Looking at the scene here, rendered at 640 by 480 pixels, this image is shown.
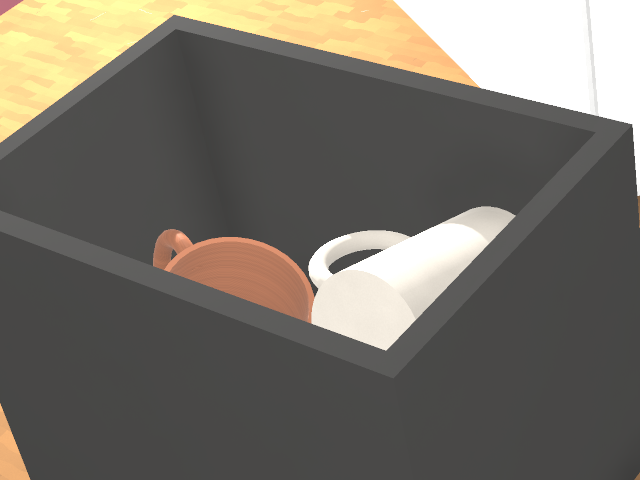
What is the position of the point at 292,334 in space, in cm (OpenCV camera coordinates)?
(-1.2, 4.0, 69.4)

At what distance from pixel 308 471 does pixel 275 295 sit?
14.8 centimetres

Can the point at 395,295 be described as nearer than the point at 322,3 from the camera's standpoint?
Yes

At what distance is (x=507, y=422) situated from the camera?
2.468 ft

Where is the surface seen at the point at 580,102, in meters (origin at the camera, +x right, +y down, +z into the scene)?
(0.170, -0.090, 1.059)

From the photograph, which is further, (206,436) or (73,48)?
(73,48)

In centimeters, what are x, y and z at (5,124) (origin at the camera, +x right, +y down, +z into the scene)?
(-25.6, -9.4, 131.9)

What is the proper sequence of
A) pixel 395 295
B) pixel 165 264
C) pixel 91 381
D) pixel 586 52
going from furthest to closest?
pixel 586 52 > pixel 165 264 > pixel 91 381 > pixel 395 295

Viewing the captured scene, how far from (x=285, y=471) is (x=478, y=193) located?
0.190 meters

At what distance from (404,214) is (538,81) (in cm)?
25.9

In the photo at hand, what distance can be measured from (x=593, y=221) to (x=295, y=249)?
0.852ft

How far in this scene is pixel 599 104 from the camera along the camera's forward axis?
1042mm

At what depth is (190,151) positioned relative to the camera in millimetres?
970

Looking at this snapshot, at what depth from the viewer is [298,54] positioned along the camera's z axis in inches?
34.81

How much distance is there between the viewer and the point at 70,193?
89.8cm

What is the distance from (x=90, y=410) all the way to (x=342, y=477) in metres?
0.177

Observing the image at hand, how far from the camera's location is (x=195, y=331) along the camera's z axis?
73.7 centimetres

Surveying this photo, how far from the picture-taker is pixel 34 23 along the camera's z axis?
1453mm

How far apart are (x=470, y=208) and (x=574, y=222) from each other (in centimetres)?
11.6

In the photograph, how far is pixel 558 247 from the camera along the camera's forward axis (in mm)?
748

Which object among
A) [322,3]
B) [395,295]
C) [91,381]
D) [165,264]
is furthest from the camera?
[322,3]

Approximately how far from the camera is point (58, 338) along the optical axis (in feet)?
2.705

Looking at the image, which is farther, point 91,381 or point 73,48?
point 73,48
